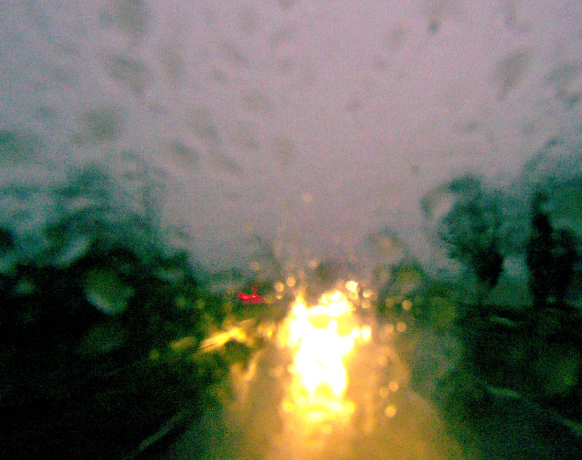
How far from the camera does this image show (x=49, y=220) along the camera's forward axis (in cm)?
3246

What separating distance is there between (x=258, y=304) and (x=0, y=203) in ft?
136

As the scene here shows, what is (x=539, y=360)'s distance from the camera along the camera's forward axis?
1171cm

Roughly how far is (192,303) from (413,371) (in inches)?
886

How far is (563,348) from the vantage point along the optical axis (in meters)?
10.4

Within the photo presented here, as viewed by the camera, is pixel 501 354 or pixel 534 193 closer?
pixel 501 354

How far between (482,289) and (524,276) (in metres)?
4.66

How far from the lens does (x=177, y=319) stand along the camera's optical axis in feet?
83.0

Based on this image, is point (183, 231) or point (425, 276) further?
point (425, 276)

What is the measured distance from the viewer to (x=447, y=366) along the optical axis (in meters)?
8.70

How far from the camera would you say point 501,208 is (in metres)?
38.8

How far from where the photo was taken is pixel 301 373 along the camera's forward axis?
8.88 m

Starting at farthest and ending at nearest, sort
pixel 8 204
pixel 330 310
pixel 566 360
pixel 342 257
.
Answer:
pixel 342 257 → pixel 8 204 → pixel 330 310 → pixel 566 360

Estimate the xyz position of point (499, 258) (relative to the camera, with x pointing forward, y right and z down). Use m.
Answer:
(40.04, 20.36, 2.79)

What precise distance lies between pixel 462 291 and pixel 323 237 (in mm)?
26648

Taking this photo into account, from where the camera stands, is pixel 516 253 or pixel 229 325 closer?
pixel 229 325

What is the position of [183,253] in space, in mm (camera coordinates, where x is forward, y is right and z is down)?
(49936, -12018, 2953)

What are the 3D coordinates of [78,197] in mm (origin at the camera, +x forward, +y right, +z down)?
(11886, -5452, -727)

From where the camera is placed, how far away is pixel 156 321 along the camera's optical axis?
78.5 feet

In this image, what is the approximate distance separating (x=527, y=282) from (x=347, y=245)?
25596 mm

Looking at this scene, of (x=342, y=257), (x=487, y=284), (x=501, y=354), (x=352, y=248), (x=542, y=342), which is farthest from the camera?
(x=352, y=248)

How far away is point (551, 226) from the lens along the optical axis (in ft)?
112

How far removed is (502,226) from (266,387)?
3963 cm
